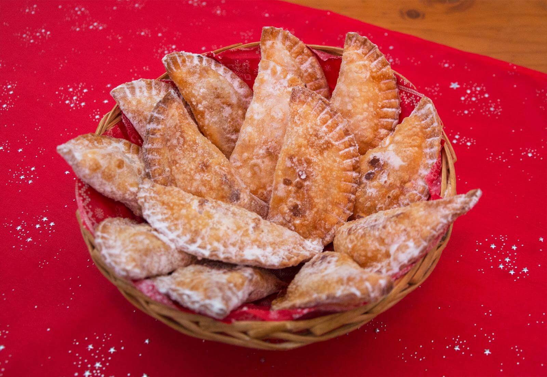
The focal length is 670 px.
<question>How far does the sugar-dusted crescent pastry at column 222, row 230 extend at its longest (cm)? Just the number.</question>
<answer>12.5</answer>
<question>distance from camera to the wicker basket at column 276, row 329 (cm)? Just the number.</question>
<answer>41.1</answer>
